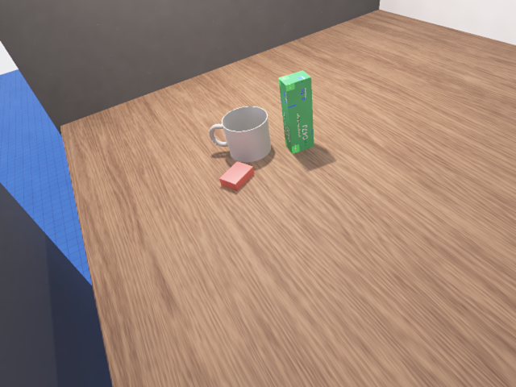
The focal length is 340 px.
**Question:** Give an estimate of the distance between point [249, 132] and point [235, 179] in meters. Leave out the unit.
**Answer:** 0.09

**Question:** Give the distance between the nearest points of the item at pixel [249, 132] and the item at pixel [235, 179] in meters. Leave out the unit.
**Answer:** 0.02

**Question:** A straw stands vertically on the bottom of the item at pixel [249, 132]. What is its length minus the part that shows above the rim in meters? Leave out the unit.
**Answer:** 0.07

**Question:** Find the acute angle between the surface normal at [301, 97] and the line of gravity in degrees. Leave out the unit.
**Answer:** 90

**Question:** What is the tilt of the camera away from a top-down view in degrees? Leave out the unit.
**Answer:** 47

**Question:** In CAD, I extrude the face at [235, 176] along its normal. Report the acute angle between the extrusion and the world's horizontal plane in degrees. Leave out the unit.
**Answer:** 90

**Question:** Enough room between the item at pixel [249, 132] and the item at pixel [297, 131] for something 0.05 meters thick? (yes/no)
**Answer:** no

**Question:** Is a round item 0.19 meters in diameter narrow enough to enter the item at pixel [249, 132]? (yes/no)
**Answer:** no

